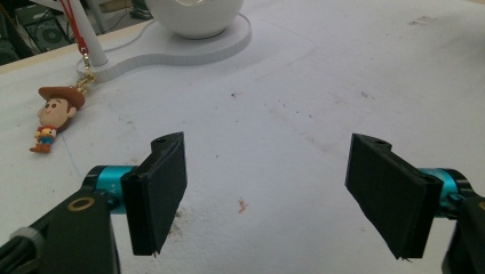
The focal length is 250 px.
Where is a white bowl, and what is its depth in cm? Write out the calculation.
Pixel: (197, 19)
Endpoints: (156, 19), (233, 19)
Apparent size = 233 - 156 = 77 px
Physical size: about 10.3 cm
Distance = focal length * physical size / apparent size = 250 * 10.3 / 77 = 33.4 cm
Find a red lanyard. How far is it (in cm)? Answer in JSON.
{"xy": [81, 42], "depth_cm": 25.8}
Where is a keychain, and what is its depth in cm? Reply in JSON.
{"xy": [64, 98], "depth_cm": 25.5}
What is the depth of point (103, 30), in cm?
174.0
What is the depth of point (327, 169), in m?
0.209
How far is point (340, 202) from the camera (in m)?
0.188
